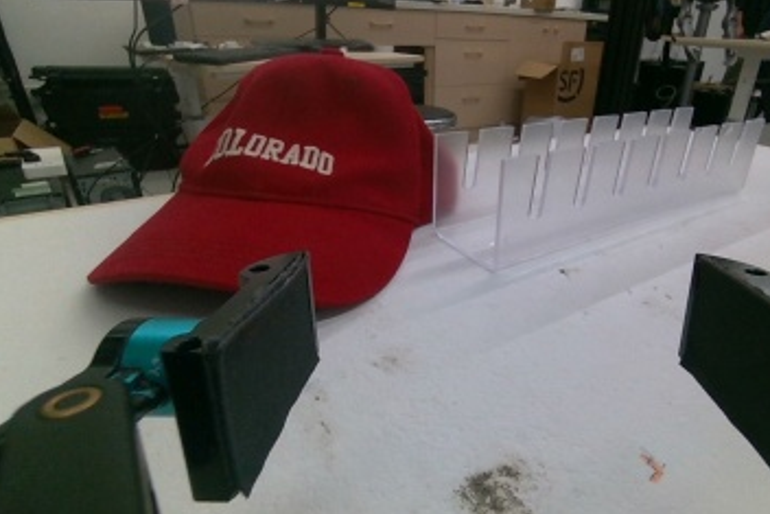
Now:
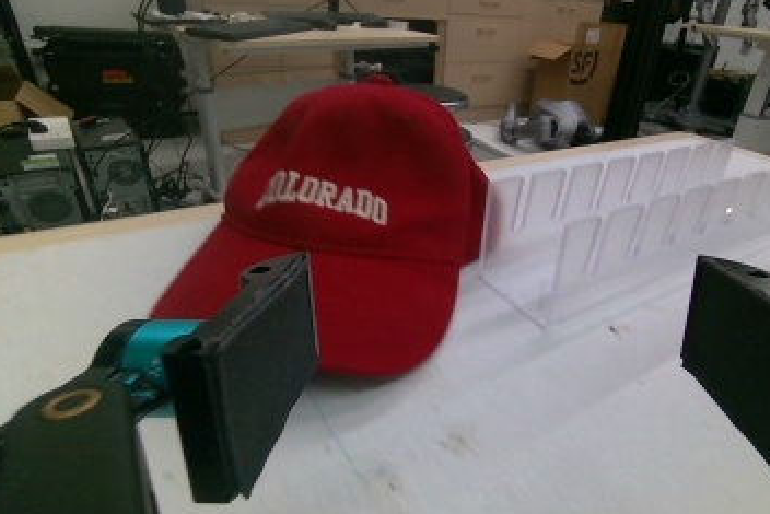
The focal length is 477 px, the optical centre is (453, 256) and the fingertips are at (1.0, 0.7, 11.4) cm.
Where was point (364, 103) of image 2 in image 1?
[312, 68]
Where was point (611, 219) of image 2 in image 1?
[550, 159]
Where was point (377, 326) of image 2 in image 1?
[317, 263]
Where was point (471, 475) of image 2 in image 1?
[400, 388]
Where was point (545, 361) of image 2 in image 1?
[490, 297]
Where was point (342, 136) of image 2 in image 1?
[289, 97]
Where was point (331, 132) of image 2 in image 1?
[279, 93]
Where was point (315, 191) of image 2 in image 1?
[261, 147]
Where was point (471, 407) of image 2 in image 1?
[408, 335]
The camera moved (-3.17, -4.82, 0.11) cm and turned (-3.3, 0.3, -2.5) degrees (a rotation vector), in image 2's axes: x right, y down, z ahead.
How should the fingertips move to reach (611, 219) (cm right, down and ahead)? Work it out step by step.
In image 1: (550, 159)
Lens distortion: small
With the camera's turn undone = (550, 159) rotated by (3.3, -0.3, 2.5) degrees = (553, 135)
Disparity in y = 135 - 219 = -84 px
Pixels from centre = 135 - 256 = -121 px
Depth = (focal length · move down - pixels from centre · move ahead) / disparity = (477 · (-4.82) - (-121) · 0.11) / (-84) = (-2299.14 - (-13.31)) / (-84) = -2285.83 / (-84) = 27.2 cm
Right of the camera = (x - centre x) · depth / focal length = (611 - 453) · 27.2 / 477 = 9.0 cm
Down from the camera = (y - centre y) · depth / focal length = (219 - 256) · 27.2 / 477 = -2.1 cm
Offset = (right, down, depth) - fingertips = (9.0, -2.1, 27.2) - (1.0, 0.7, 11.4) = (8.0, -2.8, 15.8) cm
If I closed now, would that point be between the fingertips? no
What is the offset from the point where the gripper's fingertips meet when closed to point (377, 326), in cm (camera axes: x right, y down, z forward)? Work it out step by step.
In image 1: (317, 263)
Lens distortion: small
With the camera's turn undone = (317, 263) rotated by (3.3, -0.3, 2.5) degrees = (315, 229)
Disparity in y = 229 - 326 = -97 px
Pixels from centre = 229 - 256 = -27 px
Depth = (focal length · move down - pixels from centre · move ahead) / disparity = (477 · (-4.82) - (-27) · 0.11) / (-97) = (-2299.14 - (-2.97)) / (-97) = -2296.17 / (-97) = 23.7 cm
Right of the camera = (x - centre x) · depth / focal length = (377 - 453) · 23.7 / 477 = -3.8 cm
Down from the camera = (y - centre y) · depth / focal length = (326 - 256) · 23.7 / 477 = 3.5 cm
Offset = (right, down, depth) - fingertips = (-3.8, 3.5, 23.7) - (1.0, 0.7, 11.4) = (-4.8, 2.8, 12.3) cm
If I closed now, would that point be between the fingertips? no
